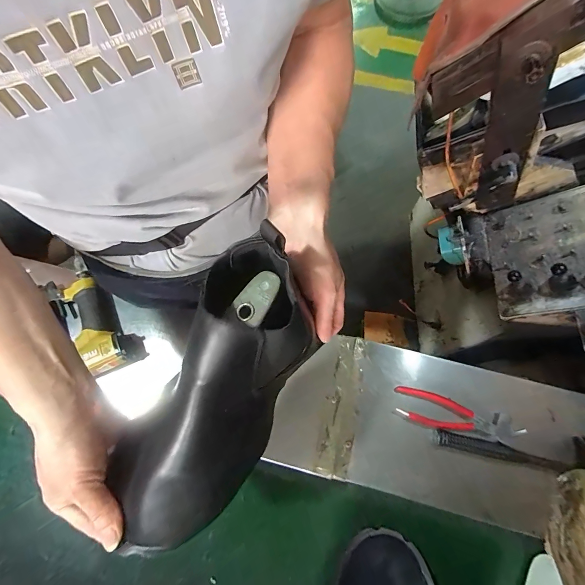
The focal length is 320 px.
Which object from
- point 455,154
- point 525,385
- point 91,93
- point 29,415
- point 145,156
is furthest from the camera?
point 455,154

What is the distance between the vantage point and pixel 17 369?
0.906 feet

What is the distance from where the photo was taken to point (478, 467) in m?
0.486

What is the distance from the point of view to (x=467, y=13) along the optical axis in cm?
41.5

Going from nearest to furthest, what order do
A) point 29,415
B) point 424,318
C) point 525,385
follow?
point 29,415
point 525,385
point 424,318

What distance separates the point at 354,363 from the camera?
54.8cm

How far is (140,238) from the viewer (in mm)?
305

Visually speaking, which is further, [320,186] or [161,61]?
[320,186]

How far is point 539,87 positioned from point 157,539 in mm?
676

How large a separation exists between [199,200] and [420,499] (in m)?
0.506

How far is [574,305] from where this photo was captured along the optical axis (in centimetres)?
57.1

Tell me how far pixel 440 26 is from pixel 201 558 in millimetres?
860

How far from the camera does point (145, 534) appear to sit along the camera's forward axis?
27.8 centimetres

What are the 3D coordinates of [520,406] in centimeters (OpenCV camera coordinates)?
(36.9, 18.4, 52.1)

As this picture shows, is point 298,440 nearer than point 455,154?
Yes

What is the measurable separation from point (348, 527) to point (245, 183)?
502 mm

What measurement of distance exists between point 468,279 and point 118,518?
0.813 m

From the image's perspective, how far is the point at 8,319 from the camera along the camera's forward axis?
29.1 centimetres

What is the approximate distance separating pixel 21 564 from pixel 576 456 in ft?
2.792

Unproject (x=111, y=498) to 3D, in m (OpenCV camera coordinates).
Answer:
(-0.156, 0.177, 0.276)

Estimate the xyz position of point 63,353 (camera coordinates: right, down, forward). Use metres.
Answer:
(-0.219, 0.058, 0.308)

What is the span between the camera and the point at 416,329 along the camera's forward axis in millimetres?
1281

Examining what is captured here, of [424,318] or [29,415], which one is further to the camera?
[424,318]
